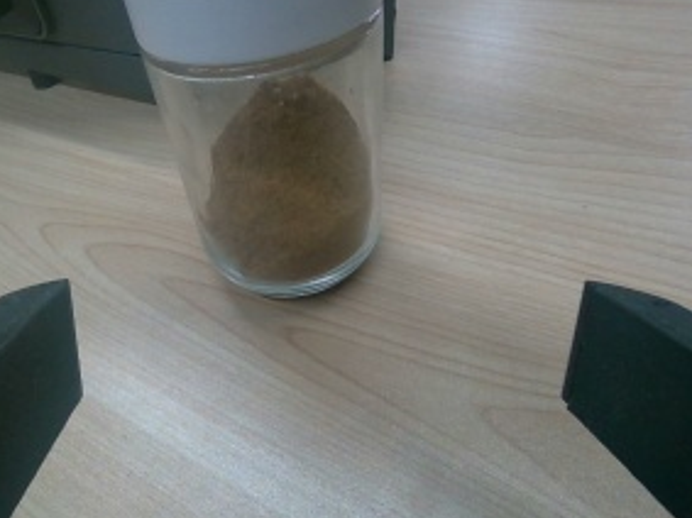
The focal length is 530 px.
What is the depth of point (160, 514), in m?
0.122
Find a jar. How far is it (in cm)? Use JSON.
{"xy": [260, 40], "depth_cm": 9.9}
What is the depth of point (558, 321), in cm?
14.2
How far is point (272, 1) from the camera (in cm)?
9.5
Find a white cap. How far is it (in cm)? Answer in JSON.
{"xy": [211, 15], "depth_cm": 9.7}
